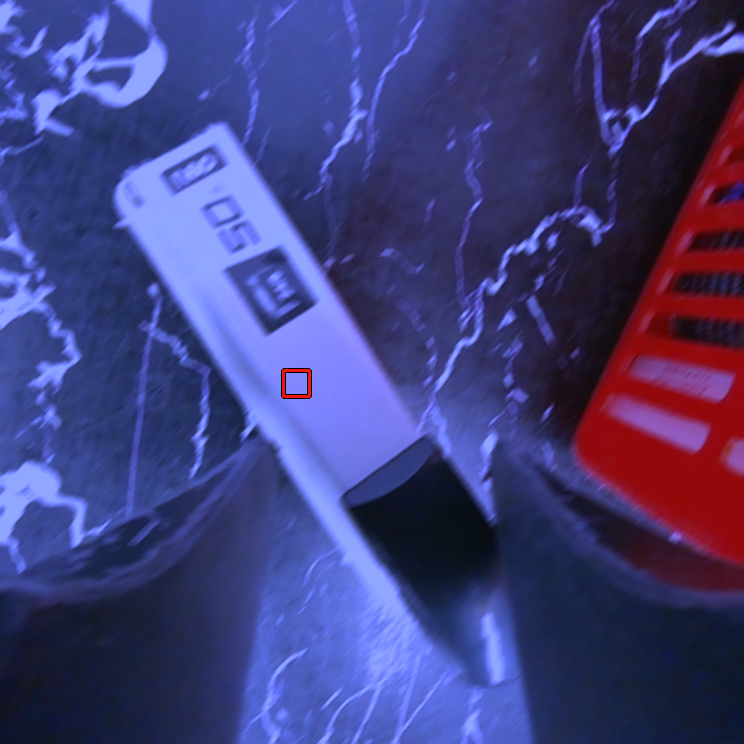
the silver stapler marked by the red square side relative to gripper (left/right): left
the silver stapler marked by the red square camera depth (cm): 12
